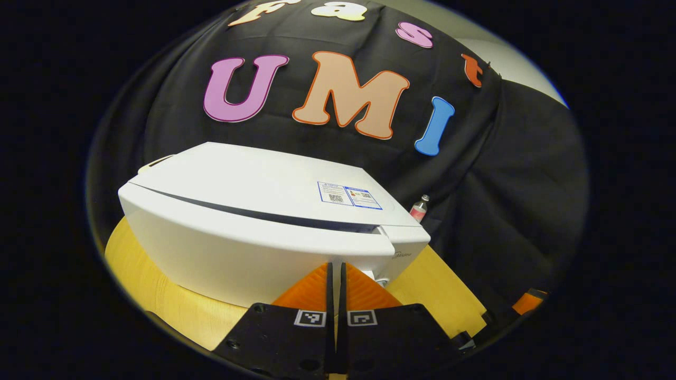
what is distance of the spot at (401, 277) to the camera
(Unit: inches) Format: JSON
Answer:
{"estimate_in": 14.6}
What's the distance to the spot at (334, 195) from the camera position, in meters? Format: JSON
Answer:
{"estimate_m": 0.213}
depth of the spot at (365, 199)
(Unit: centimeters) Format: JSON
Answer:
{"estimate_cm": 23.2}
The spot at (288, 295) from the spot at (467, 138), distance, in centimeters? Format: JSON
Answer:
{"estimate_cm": 87.1}
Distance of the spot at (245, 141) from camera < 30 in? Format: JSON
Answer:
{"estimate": true}
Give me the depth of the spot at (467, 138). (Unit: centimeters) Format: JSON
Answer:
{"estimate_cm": 57.1}
